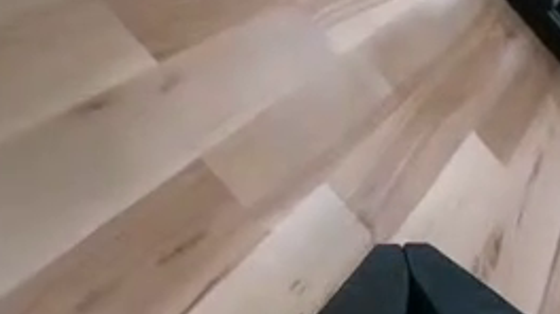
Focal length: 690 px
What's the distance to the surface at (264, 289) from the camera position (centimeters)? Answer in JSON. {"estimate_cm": 27.7}
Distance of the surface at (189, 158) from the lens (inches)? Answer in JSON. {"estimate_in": 11.5}
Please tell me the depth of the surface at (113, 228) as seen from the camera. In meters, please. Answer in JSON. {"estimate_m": 0.254}
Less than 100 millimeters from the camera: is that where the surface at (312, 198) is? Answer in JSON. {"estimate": false}
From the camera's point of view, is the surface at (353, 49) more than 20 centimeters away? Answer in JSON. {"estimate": true}
